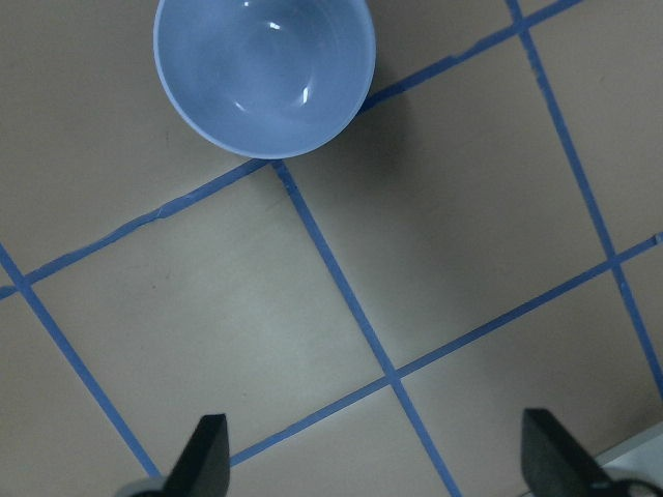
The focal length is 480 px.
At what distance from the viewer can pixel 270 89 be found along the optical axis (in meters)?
0.39

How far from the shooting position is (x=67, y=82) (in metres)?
0.38

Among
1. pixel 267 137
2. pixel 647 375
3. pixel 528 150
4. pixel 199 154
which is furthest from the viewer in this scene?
pixel 647 375

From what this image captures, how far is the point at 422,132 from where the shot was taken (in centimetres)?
42.0

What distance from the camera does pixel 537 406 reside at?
48.3cm

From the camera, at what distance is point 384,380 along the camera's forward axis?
0.46 meters

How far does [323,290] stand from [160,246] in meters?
0.15

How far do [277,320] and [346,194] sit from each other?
0.429 feet

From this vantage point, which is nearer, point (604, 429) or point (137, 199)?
point (137, 199)

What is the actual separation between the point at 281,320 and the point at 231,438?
0.12 m

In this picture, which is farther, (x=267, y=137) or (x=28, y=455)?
(x=28, y=455)

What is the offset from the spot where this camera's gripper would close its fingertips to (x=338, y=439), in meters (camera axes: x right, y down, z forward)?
(-0.009, 0.126, 0.307)

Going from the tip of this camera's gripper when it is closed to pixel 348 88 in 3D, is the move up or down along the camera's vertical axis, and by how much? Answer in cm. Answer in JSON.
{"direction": "up", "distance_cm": 17.9}

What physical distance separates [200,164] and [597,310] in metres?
0.40

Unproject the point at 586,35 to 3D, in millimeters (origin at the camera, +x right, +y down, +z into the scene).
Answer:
(221, -188, 419)

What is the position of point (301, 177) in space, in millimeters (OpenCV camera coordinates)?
(-28, -63, 417)

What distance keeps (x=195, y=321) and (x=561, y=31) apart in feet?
1.35

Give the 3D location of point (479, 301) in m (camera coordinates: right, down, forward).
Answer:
(0.137, 0.049, 0.456)

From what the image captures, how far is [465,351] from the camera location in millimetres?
464

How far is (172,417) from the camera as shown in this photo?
1.456 ft

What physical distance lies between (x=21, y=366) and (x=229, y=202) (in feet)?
0.76

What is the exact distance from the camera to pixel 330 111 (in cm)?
37.0

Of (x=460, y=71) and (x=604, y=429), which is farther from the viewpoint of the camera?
(x=604, y=429)

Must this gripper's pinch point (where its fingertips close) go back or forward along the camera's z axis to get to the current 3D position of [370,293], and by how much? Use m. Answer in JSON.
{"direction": "forward", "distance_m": 0.283}

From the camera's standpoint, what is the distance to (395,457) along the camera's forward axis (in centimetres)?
47.7

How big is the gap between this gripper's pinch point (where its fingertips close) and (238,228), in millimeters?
286

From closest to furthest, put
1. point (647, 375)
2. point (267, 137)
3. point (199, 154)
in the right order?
point (267, 137)
point (199, 154)
point (647, 375)
